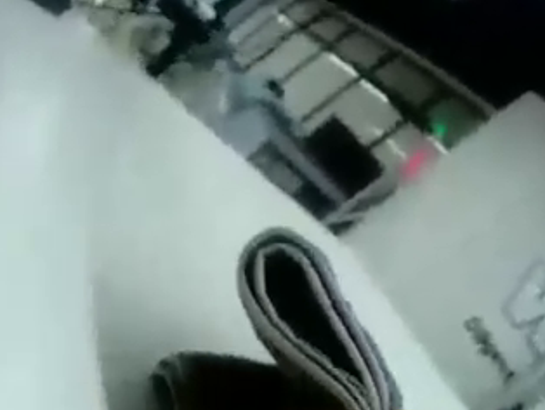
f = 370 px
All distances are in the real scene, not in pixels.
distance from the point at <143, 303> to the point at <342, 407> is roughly 5.7 inches
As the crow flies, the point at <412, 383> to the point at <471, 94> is 141.6 inches.
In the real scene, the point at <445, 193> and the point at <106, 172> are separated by 112.6 inches, point to point.
